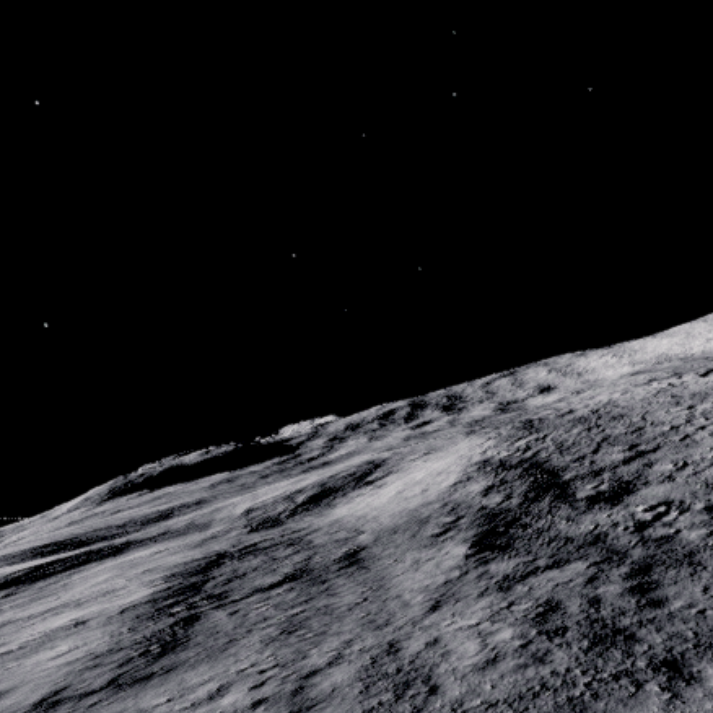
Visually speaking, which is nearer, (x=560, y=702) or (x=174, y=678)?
(x=560, y=702)

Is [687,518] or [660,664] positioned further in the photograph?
[687,518]

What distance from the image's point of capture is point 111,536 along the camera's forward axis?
66687mm

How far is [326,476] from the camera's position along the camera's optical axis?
175 ft

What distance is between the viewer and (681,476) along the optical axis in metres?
22.5

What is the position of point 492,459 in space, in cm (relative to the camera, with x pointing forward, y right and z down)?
(3559, 920, 742)

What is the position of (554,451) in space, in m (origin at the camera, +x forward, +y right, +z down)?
(32.78, 12.26, 6.29)

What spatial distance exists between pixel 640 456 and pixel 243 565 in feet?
67.8

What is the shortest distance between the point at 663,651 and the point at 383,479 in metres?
33.7

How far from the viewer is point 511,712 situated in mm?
8096

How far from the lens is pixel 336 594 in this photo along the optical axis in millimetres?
16798

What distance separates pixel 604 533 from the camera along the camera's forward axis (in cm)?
1777

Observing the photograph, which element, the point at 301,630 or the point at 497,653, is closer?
the point at 497,653

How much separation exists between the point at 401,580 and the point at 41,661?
1229 centimetres

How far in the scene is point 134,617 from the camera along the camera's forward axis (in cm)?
1841

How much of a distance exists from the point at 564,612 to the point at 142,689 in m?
10.6

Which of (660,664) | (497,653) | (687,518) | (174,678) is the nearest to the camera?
(660,664)

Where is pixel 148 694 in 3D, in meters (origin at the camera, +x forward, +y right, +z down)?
(11.60, -5.10, 8.35)

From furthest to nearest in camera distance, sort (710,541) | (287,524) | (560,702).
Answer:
(287,524) → (710,541) → (560,702)

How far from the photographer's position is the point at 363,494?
39.0 m

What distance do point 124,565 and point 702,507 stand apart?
30.3m

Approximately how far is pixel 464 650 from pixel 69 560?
3906 centimetres

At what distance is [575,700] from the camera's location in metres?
8.13
